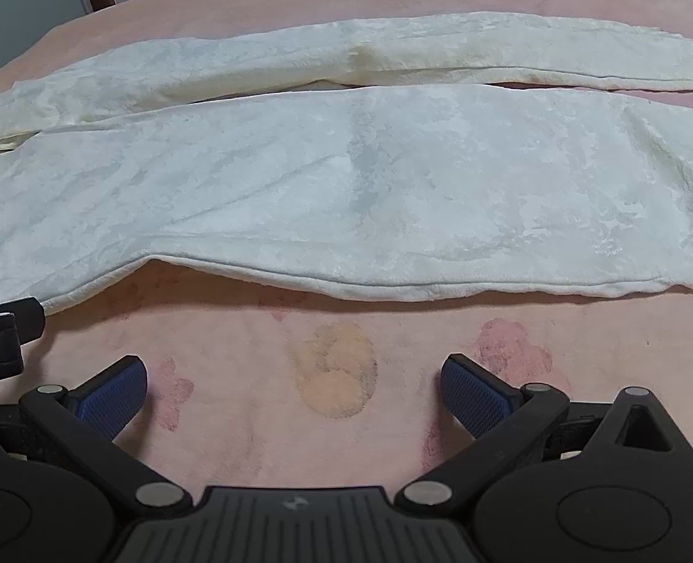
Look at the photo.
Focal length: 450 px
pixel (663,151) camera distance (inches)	8
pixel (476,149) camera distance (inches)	9
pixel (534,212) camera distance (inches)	7
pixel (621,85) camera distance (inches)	10
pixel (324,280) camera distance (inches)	7
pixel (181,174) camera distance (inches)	9
